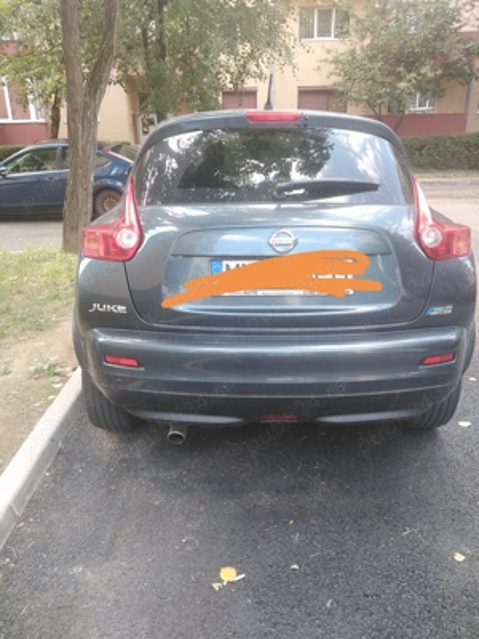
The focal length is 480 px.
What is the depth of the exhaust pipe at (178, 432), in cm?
200.7
